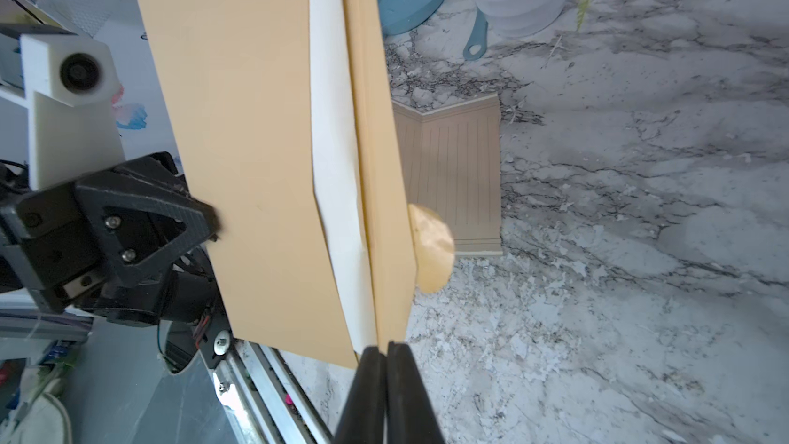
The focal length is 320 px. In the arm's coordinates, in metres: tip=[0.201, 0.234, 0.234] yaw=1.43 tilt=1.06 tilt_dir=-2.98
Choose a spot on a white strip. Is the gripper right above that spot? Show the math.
White strip: pixel (337, 151)
Going straight down, the gripper lands at: (503, 377)
Gap right in the image ≈ -0.011 m
Gap up in the image ≈ 0.068 m
Image right, in the arm's axes = (cos(yaw), sin(yaw)) = (cos(1.43), sin(1.43)) = (0.140, 0.990)
Image up, in the arm's axes = (-sin(yaw), cos(yaw)) = (-0.990, 0.140)
Move = gap right × image right + gap up × image up = -0.011 × (0.140, 0.990) + 0.068 × (-0.990, 0.140) = (-0.069, -0.001) m
Target = tip + move = (0.201, 0.234) + (-0.069, -0.001) = (0.132, 0.233) m
Length of the move = √((-0.069)² + (-0.001)²) = 0.069 m
Lined up (within 0.02 m)? 0.069 ≥ 0.02, so no
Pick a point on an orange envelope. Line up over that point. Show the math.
Orange envelope: pixel (237, 126)
Going straight down, the gripper lands at: (503, 377)
Gap right in the image ≈ -0.058 m
Gap up in the image ≈ 0.089 m
Image right, in the arm's axes = (cos(yaw), sin(yaw)) = (cos(1.43), sin(1.43)) = (0.140, 0.990)
Image up, in the arm's axes = (-sin(yaw), cos(yaw)) = (-0.990, 0.140)
Move = gap right × image right + gap up × image up = -0.058 × (0.140, 0.990) + 0.089 × (-0.990, 0.140) = (-0.096, -0.045) m
Target = tip + move = (0.201, 0.234) + (-0.096, -0.045) = (0.105, 0.189) m
Length of the move = √((-0.096)² + (-0.045)²) = 0.106 m
Lined up already (within 0.02 m)? 0.106 ≥ 0.02, so no
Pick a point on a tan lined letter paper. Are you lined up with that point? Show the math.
Tan lined letter paper: pixel (456, 179)
Going straight down, the gripper lands at: (503, 377)
Gap right in the image ≈ -0.016 m
Gap up in the image ≈ 0.186 m
Image right, in the arm's axes = (cos(yaw), sin(yaw)) = (cos(1.43), sin(1.43)) = (0.140, 0.990)
Image up, in the arm's axes = (-sin(yaw), cos(yaw)) = (-0.990, 0.140)
Move = gap right × image right + gap up × image up = -0.016 × (0.140, 0.990) + 0.186 × (-0.990, 0.140) = (-0.186, 0.010) m
Target = tip + move = (0.201, 0.234) + (-0.186, 0.010) = (0.015, 0.244) m
Length of the move = √((-0.186)² + 0.010²) = 0.186 m
Lined up (within 0.02 m)? 0.186 ≥ 0.02, so no
